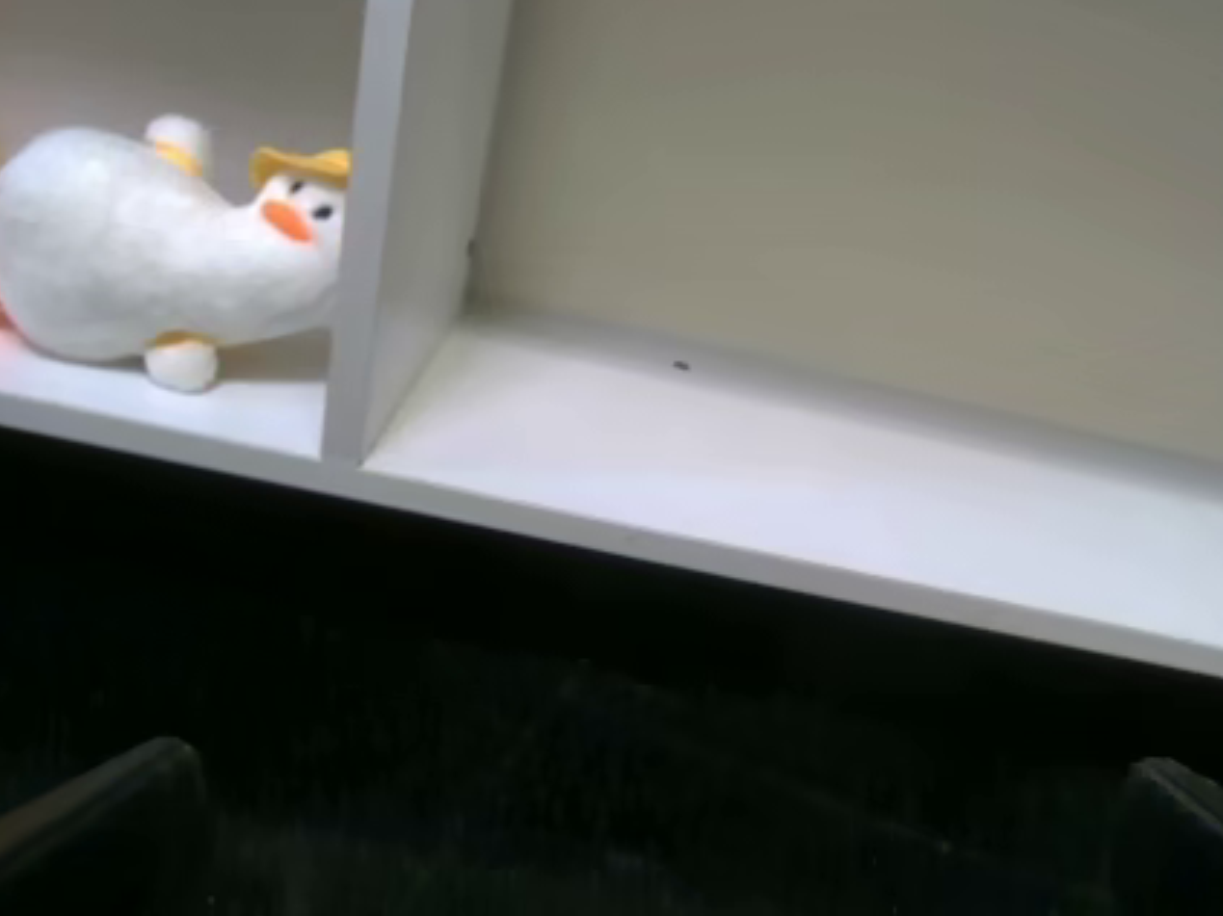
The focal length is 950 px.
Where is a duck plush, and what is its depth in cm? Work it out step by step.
Location: (128, 267)
Edge pixels: (54, 353), (98, 132)
Span in the image = √((98 - 54)² + (353 - 132)²) = 225 px
Physical span ≈ 7.3 cm
Depth = focal length · physical span / span in the image = 950 · 7.3 / 225 = 30.8 cm
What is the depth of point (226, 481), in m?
0.431
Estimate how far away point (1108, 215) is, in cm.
44.9
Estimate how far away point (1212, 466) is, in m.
0.507
